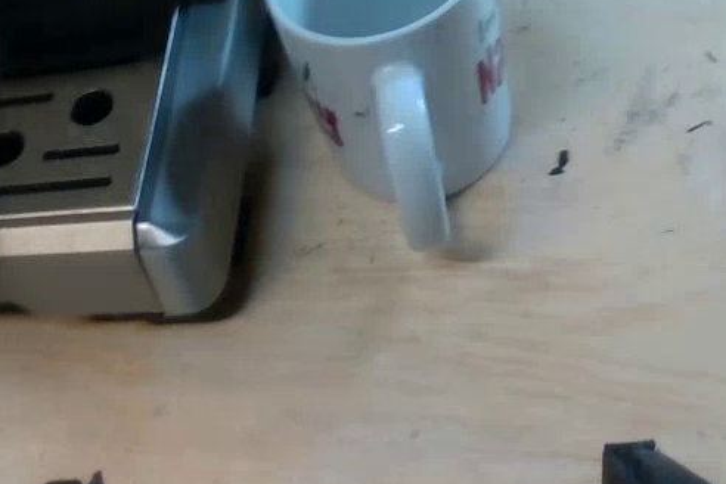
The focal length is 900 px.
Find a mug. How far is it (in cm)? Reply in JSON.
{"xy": [400, 70], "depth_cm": 30.8}
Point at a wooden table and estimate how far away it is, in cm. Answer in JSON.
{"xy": [362, 385], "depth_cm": 34.9}
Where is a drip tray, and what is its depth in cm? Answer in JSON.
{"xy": [8, 177], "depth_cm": 36.9}
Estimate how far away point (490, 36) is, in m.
0.331
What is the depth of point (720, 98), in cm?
37.1
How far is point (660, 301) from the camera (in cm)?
33.6
